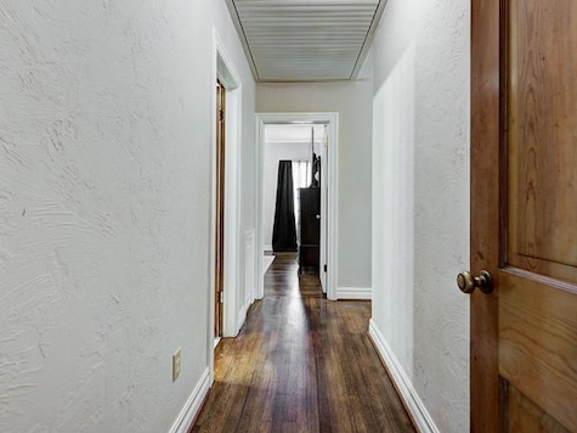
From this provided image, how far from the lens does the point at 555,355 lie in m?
0.67

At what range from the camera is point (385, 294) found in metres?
2.45

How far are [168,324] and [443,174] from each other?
1.22 m

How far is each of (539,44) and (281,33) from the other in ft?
7.79

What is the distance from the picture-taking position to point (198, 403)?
1.86 meters

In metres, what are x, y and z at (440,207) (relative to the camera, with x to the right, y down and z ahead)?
(0.61, -0.04, 1.46)

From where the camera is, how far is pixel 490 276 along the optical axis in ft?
2.92

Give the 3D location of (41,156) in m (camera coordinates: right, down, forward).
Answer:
(-0.49, -0.12, 0.74)

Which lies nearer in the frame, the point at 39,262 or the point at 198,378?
the point at 39,262

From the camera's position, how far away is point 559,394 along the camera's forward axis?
67 centimetres

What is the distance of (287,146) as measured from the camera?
27.8ft

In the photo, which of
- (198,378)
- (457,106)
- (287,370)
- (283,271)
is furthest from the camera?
(283,271)

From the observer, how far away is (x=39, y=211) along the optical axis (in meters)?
0.74

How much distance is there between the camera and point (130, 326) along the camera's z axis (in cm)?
114

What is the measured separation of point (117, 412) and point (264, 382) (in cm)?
124

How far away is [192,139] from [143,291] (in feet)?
2.53

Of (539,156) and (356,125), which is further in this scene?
(356,125)

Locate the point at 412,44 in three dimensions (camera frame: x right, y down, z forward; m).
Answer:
(0.62, -0.86, 1.81)

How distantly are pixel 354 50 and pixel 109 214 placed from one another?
8.92 feet

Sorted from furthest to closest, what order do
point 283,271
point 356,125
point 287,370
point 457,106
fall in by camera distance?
point 283,271 > point 356,125 > point 287,370 > point 457,106

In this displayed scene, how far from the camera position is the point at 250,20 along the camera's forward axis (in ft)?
8.51

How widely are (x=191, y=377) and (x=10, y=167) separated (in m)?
1.41

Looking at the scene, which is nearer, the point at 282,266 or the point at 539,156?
the point at 539,156
